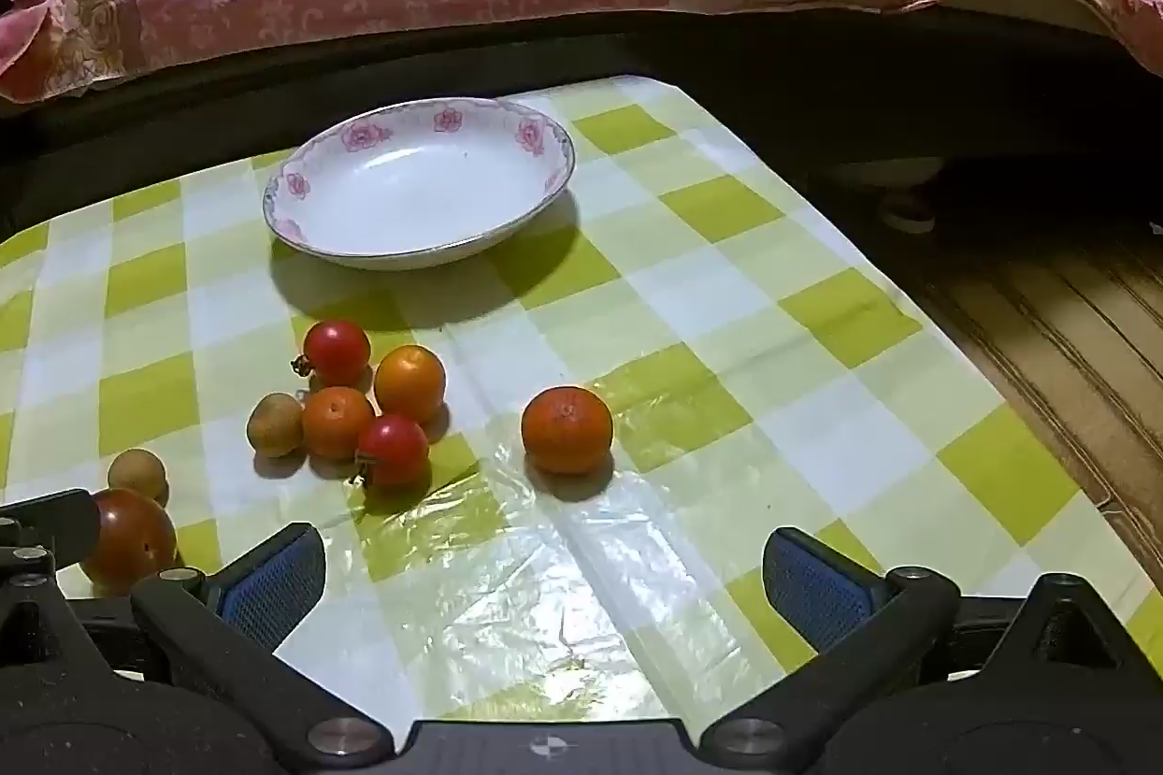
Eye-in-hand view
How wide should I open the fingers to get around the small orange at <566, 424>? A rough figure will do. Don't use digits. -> Thirty-three millimetres
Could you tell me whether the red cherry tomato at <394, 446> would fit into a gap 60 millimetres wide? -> Yes
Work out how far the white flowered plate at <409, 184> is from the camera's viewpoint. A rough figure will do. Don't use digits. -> Four hundred ten millimetres
